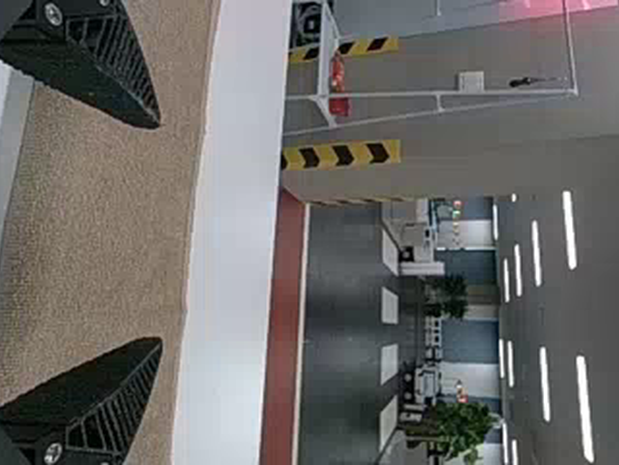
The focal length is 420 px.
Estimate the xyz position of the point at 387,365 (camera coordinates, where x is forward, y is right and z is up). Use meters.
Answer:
(6.837, 1.286, -2.173)

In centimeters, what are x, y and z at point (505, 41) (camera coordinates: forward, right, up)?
(206.8, 99.4, 96.6)

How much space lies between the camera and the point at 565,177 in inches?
89.96

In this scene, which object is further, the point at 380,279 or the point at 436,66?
the point at 380,279

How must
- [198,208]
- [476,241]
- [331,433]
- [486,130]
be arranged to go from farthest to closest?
[476,241] → [331,433] → [486,130] → [198,208]

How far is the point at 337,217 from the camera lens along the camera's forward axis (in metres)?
4.162

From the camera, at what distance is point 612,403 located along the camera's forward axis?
4323 millimetres

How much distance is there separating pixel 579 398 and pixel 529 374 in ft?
12.263

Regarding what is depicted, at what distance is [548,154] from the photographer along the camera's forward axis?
79.99 inches

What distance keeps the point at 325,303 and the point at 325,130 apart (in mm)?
1932

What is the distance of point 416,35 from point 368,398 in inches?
175.94

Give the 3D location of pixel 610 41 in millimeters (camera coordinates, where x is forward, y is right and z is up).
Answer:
(1894, 1414, 897)

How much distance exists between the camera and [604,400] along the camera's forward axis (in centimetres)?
453.1

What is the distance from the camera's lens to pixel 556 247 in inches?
258.36

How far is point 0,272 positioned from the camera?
22.7 centimetres

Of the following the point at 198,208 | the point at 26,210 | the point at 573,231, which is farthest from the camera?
the point at 573,231

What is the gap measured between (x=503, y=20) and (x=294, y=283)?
207.7 centimetres

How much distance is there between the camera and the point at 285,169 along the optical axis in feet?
7.893

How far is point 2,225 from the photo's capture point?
22.8 cm

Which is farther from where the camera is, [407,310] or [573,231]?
[407,310]

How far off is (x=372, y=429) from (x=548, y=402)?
3590mm

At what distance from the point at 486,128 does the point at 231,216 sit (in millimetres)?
1858

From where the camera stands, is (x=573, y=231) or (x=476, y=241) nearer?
(x=573, y=231)
